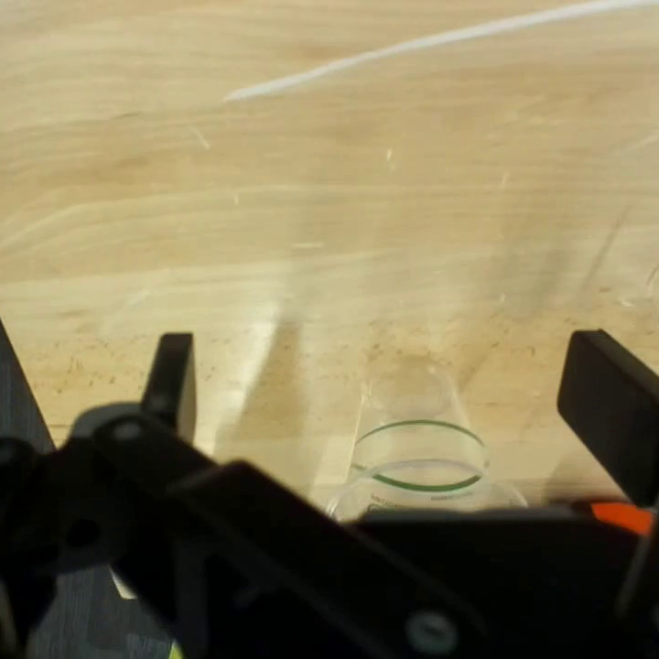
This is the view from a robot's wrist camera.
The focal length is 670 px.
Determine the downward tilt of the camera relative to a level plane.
57°.
